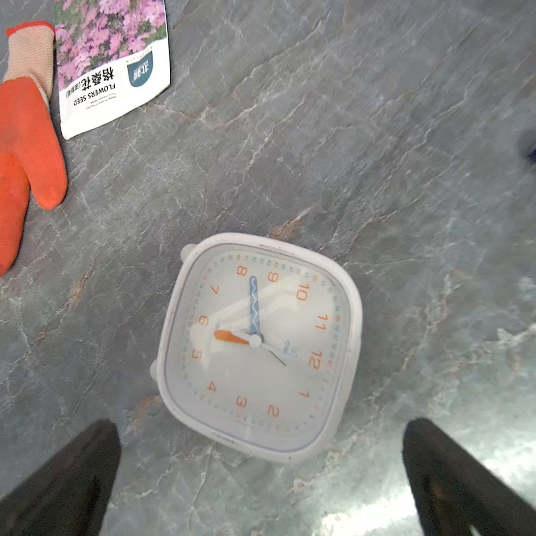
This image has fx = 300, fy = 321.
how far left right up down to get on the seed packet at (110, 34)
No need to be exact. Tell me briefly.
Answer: Jog 0.12 meters to the left and 0.13 meters up.
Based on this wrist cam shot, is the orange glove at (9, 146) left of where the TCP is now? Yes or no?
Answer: yes
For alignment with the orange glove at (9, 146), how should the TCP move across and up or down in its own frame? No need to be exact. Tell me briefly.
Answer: Shift 0.21 meters to the left and 0.06 meters up.
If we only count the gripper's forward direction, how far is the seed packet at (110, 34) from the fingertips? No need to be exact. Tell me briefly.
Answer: That'd be 0.24 meters.
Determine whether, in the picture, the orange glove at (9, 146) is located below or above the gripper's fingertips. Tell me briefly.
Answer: In the picture, the orange glove at (9, 146) is above the gripper's fingertips.
